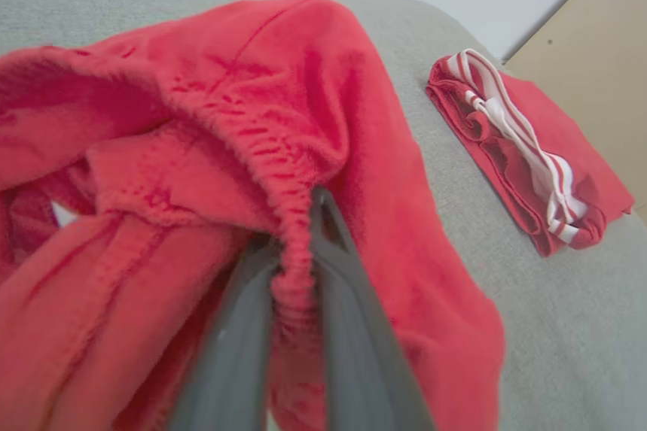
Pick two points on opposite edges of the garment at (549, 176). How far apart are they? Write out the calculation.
Physical size ≈ 17.4 cm
Edge pixels: (458, 54), (599, 242)
Size in the image = sqrt((599 - 458)^2 + (242 - 54)^2) = 235 px
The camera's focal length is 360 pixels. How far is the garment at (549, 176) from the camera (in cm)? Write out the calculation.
Depth = focal length * physical size / size in the image = 360 * 17.4 / 235 = 26.7 cm
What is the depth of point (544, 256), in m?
0.27
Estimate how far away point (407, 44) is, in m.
0.39
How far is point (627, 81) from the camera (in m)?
0.91
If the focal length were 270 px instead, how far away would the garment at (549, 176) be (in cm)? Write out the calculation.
Depth = focal length * physical size / size in the image = 270 * 17.4 / 235 = 20.0 cm
